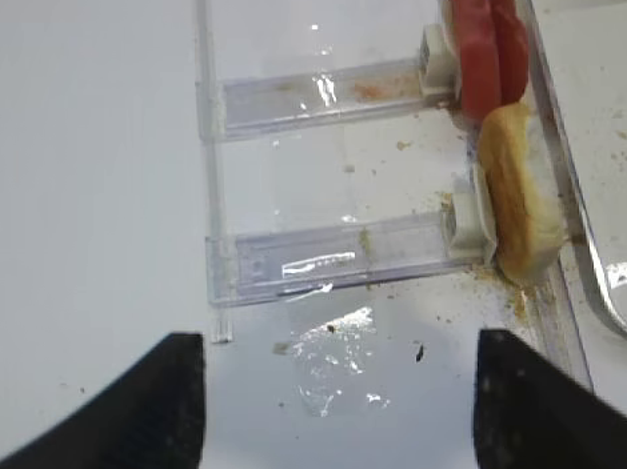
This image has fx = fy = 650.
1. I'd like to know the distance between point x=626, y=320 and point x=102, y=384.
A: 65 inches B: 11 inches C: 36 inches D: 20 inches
B
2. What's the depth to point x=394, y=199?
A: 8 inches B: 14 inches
B
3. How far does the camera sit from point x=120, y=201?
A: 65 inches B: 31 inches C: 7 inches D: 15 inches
D
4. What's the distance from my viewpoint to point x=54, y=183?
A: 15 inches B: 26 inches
A
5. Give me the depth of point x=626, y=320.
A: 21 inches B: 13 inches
B
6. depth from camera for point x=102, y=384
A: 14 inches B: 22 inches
A
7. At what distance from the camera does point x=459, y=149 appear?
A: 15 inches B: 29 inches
A
